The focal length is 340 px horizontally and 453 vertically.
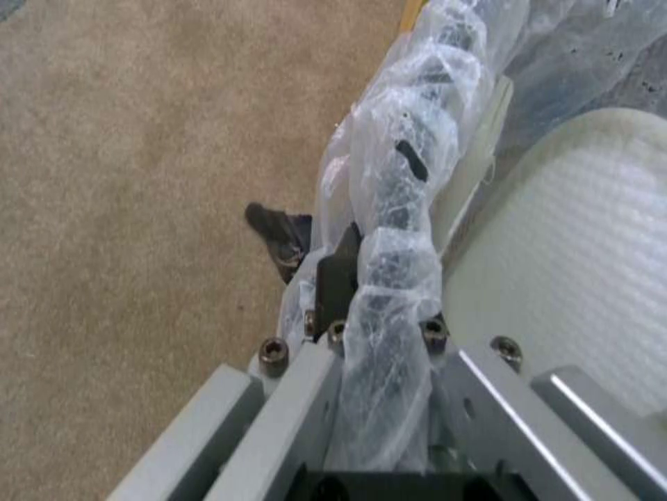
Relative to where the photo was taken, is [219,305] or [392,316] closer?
[392,316]

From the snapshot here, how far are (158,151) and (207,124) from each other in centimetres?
7.4

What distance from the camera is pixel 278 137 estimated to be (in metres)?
0.521

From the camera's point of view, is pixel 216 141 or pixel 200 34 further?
pixel 200 34

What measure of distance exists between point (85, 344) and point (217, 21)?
437mm

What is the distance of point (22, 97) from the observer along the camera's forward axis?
444 millimetres

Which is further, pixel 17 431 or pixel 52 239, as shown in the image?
pixel 52 239

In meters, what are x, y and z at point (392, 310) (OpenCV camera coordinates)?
(0.018, 0.013, 0.100)

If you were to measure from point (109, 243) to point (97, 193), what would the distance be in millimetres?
57

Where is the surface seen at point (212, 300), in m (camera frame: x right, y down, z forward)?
(-0.144, 0.043, 0.407)

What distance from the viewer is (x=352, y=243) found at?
0.427ft

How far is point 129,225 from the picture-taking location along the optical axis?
41.6cm

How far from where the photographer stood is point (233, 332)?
0.399 m

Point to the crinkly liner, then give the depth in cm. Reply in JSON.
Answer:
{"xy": [400, 229], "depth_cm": 10.9}

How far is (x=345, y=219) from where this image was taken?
0.483 ft

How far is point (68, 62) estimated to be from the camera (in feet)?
1.571

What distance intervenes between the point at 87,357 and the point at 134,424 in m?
0.076

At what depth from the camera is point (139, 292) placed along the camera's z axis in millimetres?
390
